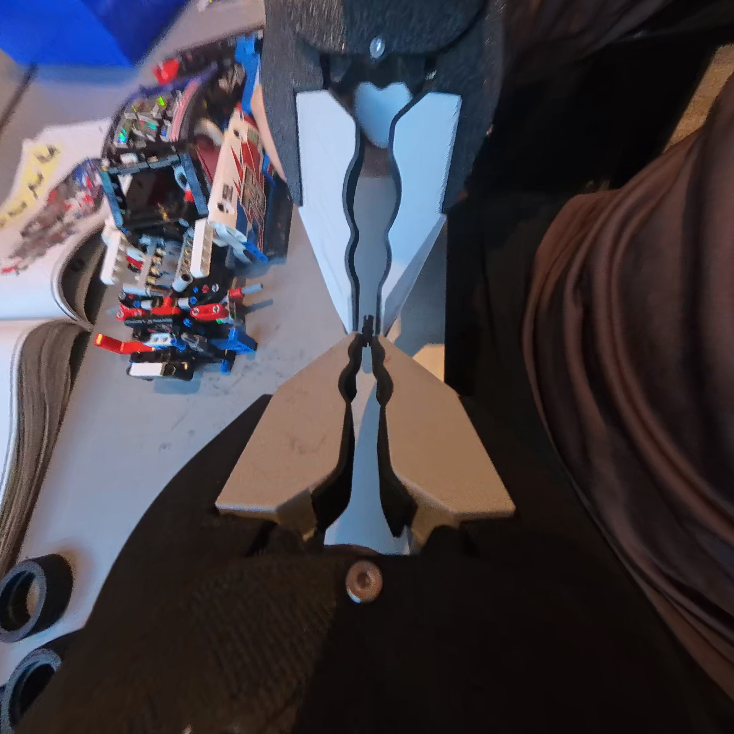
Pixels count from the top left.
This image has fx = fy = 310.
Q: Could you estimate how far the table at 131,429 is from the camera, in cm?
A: 22.1cm
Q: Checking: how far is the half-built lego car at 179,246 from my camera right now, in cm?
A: 21.8cm
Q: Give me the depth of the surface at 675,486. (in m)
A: 0.145m
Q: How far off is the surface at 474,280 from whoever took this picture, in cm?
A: 28.1cm
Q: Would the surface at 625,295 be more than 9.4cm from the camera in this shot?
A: Yep
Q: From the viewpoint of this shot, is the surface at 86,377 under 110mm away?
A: Nope
